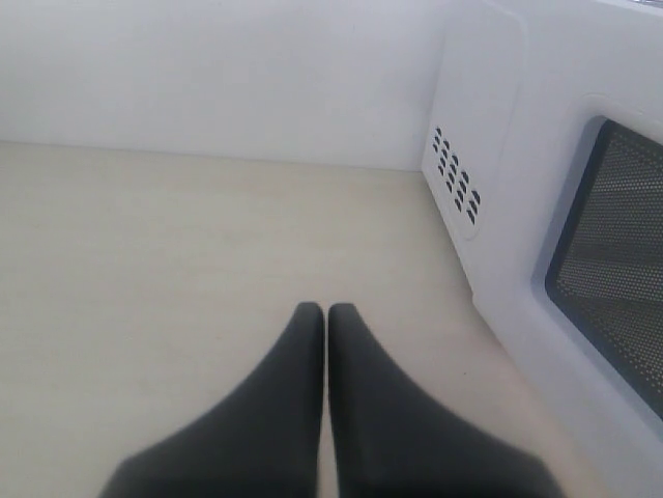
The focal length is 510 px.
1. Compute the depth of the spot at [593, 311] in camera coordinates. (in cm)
About 32.4 cm
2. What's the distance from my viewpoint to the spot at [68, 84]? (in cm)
About 65.2 cm
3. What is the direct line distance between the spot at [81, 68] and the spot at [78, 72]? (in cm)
About 0.6 cm
